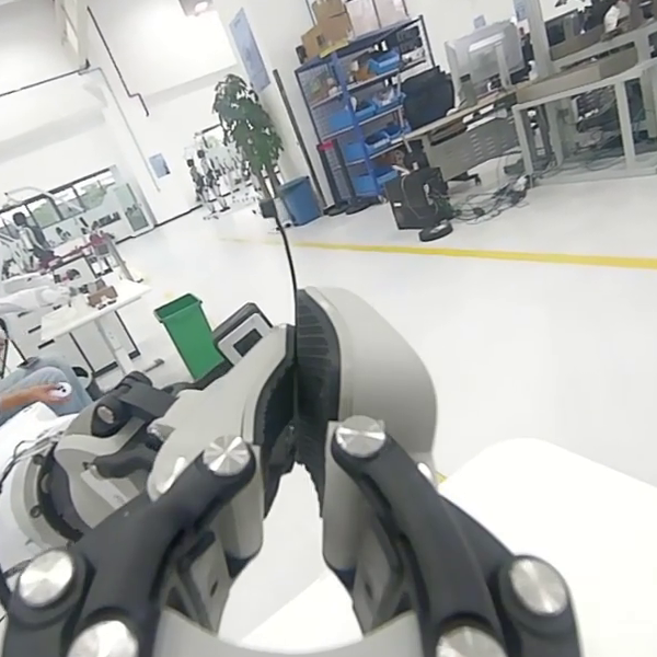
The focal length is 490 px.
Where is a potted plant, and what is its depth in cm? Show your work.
Position in the image: (246, 126)
Opposite edges: (222, 81), (278, 187)
Span in the image = √((278 - 222)² + (187 - 81)²) = 120 px
Actual span ≈ 130.5 cm
Depth = focal length · actual span / span in the image = 490 · 130.5 / 120 = 532.9 cm
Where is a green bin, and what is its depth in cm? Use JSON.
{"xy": [184, 319], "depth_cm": 266.0}
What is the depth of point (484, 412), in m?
1.669
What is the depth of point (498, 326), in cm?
213.2
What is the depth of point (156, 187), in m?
6.852
